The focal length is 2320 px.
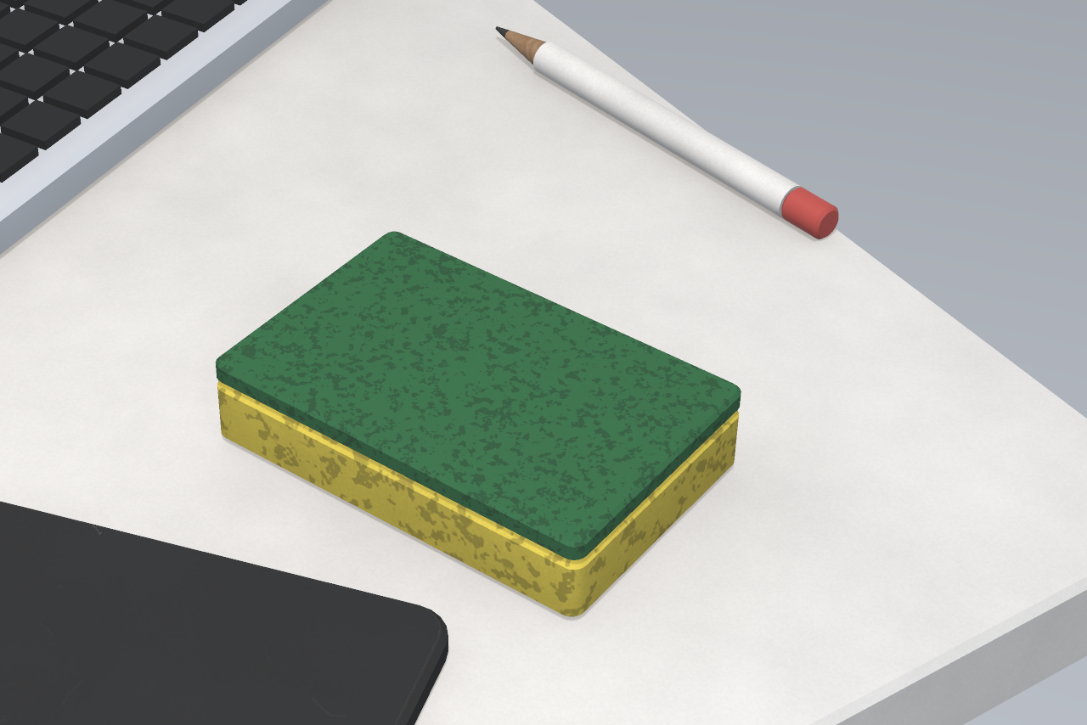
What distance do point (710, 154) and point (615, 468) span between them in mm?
161

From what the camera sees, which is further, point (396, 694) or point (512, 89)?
point (512, 89)

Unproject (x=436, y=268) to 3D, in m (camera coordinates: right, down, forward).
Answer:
(-0.028, -0.024, 0.600)

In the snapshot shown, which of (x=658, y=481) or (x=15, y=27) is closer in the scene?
(x=658, y=481)

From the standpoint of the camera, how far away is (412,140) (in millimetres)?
692

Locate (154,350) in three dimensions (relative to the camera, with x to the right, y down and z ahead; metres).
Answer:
(-0.102, -0.003, 0.611)

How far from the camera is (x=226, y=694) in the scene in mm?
506

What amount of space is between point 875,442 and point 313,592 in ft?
0.499

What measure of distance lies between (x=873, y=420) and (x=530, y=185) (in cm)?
13.6

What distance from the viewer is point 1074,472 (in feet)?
1.910

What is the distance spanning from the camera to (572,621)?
1.762 feet

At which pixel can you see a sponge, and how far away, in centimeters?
[481, 418], 55.4 centimeters

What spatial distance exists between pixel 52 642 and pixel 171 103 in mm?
222

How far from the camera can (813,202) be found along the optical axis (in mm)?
653

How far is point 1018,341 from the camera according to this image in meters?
1.743

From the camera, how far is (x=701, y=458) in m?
0.559

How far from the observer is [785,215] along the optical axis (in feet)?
2.161

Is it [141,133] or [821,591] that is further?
[141,133]
